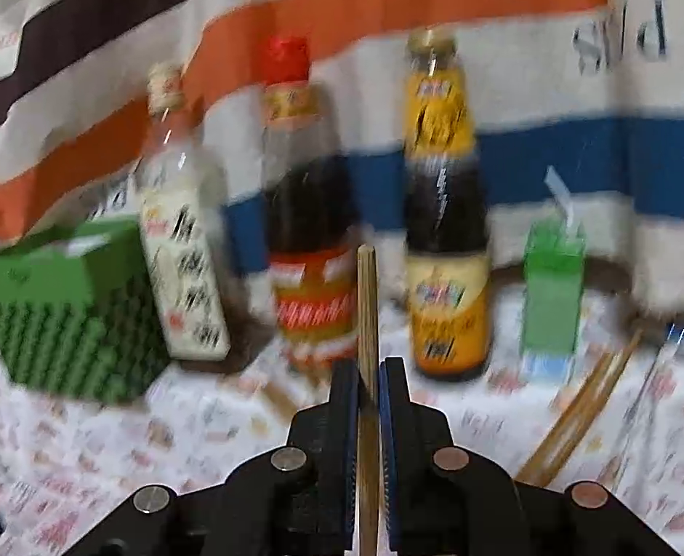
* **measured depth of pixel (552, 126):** 29.0 cm.
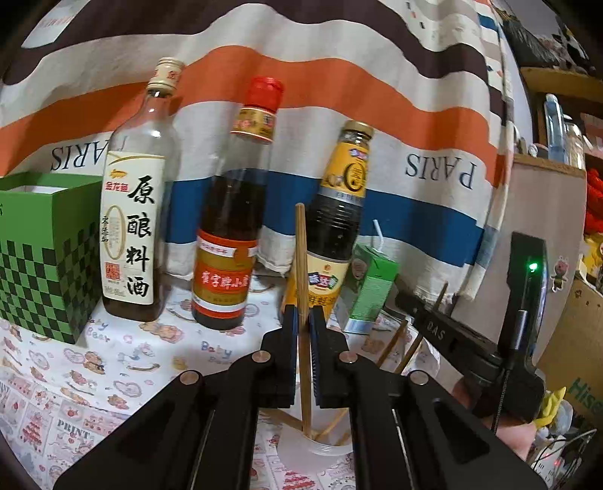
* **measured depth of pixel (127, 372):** 16.8 cm.
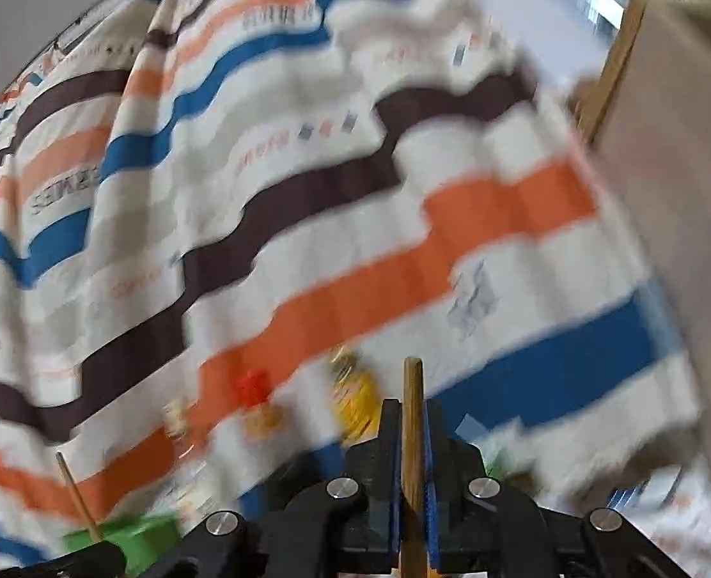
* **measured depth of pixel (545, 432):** 24.2 cm.
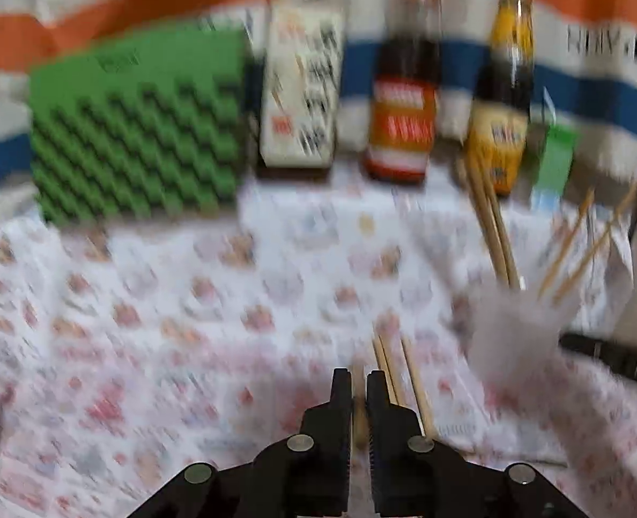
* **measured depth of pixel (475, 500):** 4.5 cm.
